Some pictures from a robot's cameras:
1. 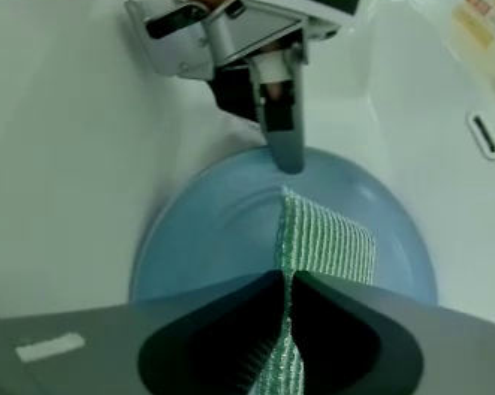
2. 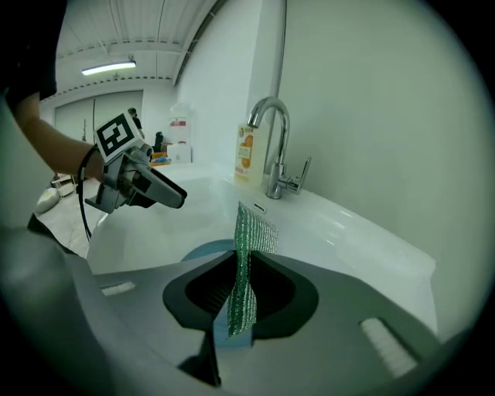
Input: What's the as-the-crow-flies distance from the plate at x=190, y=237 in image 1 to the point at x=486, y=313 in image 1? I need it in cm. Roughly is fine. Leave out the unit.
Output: 26
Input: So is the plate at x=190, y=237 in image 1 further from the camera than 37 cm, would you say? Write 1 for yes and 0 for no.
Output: 0
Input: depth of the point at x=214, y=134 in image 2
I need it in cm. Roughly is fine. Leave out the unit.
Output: 71
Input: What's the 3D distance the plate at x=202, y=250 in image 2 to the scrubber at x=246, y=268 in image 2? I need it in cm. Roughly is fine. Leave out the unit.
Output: 22
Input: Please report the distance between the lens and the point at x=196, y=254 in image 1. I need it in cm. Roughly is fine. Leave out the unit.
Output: 17
